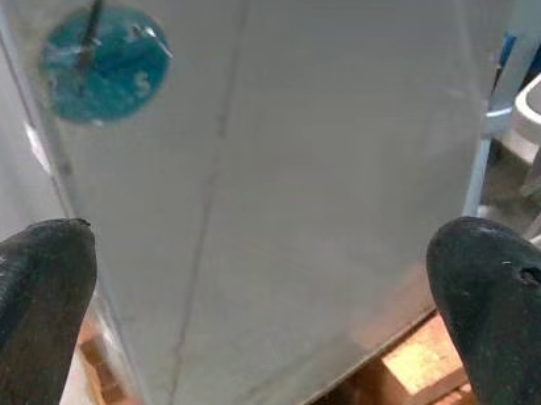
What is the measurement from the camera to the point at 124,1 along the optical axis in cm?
29.4

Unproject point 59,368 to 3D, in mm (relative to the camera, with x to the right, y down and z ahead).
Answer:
(-33, 26, 81)

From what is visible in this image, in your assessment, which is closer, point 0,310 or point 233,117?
point 0,310

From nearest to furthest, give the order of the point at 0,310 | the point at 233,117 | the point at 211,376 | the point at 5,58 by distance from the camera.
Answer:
the point at 0,310
the point at 5,58
the point at 233,117
the point at 211,376

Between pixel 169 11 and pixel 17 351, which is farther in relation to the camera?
pixel 169 11

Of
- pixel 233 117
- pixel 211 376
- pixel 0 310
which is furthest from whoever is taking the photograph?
pixel 211 376

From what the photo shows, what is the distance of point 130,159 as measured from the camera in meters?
0.35

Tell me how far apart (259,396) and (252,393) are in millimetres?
18

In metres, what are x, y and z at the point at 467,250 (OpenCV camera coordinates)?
(0.033, 0.008, 0.093)

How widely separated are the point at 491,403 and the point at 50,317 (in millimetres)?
69

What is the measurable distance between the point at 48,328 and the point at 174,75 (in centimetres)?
28.2

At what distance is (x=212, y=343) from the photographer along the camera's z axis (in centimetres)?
50.9

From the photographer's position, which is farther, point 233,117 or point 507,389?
point 233,117

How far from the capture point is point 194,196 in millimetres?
398

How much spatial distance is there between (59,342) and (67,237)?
0.059 ft

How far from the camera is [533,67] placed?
3.307ft

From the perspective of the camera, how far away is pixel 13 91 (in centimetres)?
29.6

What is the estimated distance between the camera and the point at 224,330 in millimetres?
509

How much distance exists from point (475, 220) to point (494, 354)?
2.7 centimetres

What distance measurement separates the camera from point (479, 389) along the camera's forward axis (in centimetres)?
8.9

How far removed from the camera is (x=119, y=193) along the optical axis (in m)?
0.36

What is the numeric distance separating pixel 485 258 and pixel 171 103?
286 mm

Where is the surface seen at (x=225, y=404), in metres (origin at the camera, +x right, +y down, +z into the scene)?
(-0.051, 0.227, 0.590)
